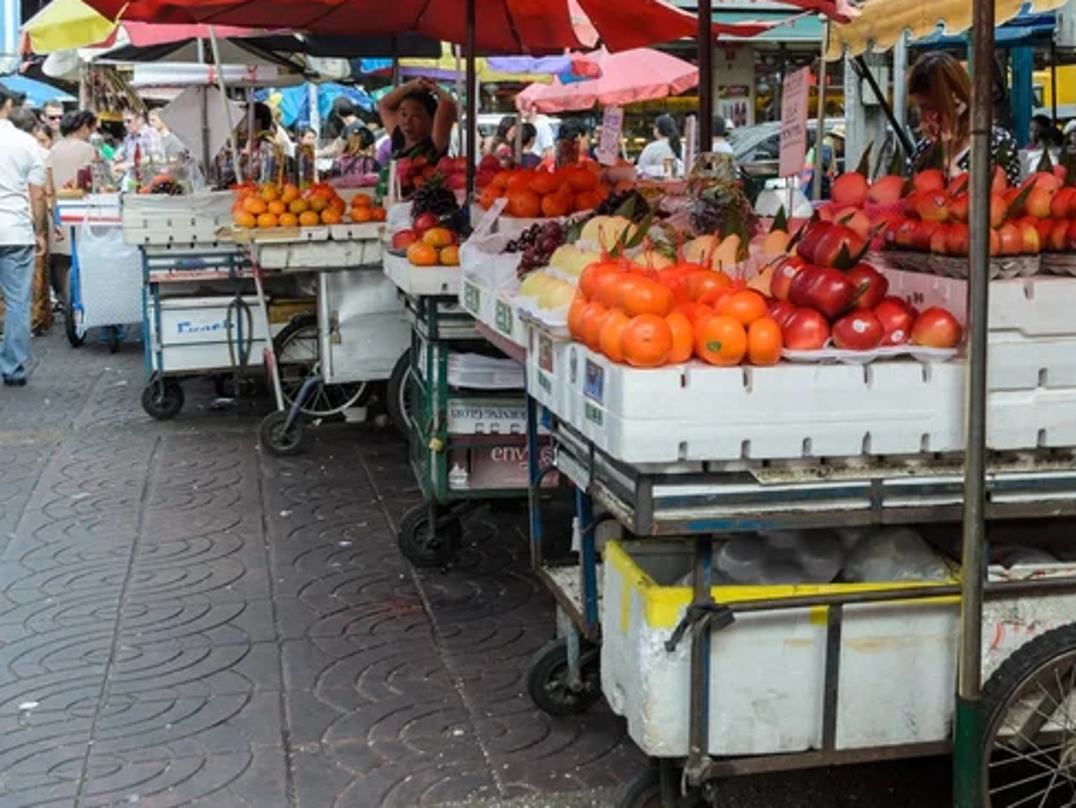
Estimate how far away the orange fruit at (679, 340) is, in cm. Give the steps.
Edges: (678, 310), (682, 363)
Physical size ≈ 12.2 cm
Size in pixels = √((682 − 678)² + (363 − 310)²) = 53 px
Focal length ≈ 1410 px
Distance from the camera = focal length × physical size ÷ size in pixels = 1410 × 12.2 ÷ 53 = 324.6 cm
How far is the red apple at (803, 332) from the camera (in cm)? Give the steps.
Edges: (782, 329), (830, 329)
Physical size ≈ 11.2 cm
Size in pixels = 830 − 782 = 48 px
Distance from the camera = focal length × physical size ÷ size in pixels = 1410 × 11.2 ÷ 48 = 329.0 cm
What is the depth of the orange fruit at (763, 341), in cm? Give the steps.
Edges: (765, 316), (765, 366)
Physical size ≈ 11.4 cm
Size in pixels = 366 − 316 = 50 px
Distance from the camera = focal length × physical size ÷ size in pixels = 1410 × 11.4 ÷ 50 = 321.5 cm
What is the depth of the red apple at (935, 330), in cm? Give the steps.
Edges: (909, 333), (962, 333)
Physical size ≈ 12.3 cm
Size in pixels = 962 − 909 = 53 px
Distance from the camera = focal length × physical size ÷ size in pixels = 1410 × 12.3 ÷ 53 = 327.2 cm
